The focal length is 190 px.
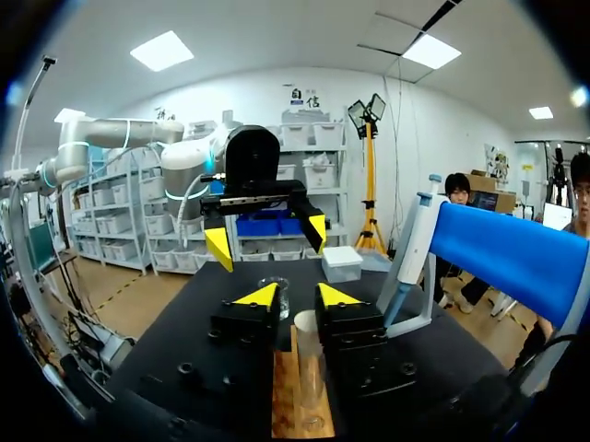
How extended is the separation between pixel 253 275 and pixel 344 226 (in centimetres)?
160.9

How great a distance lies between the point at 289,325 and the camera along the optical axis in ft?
1.202

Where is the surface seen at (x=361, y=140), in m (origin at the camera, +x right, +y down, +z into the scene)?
(0.791, -0.947, 2.229)

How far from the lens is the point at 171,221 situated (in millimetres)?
2008

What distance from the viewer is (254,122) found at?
7.140ft

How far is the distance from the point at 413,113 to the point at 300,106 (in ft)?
5.542

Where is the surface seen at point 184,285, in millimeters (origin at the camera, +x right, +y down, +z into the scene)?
(-354, 218, 503)

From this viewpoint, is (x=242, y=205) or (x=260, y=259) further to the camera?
(x=260, y=259)

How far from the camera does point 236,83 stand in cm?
205.5

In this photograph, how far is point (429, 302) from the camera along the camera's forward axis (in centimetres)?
29.3

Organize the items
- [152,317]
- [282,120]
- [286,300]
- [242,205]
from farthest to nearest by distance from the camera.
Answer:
[282,120] → [152,317] → [286,300] → [242,205]

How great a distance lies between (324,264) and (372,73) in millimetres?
2830

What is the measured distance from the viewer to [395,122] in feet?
7.301

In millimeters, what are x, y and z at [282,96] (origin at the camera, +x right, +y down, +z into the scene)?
(-205, -1511, 2125)

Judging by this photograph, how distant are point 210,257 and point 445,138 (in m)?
3.730

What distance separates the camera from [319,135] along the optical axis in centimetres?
176.4

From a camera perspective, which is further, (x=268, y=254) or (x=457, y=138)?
(x=457, y=138)

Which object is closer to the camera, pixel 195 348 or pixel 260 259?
pixel 195 348

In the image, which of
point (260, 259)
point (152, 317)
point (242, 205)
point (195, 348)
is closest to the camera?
point (242, 205)

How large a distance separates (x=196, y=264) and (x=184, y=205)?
1.906m

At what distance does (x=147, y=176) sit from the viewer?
6.662ft

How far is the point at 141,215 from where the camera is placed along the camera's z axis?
2066 millimetres

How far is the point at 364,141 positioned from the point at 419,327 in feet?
7.644
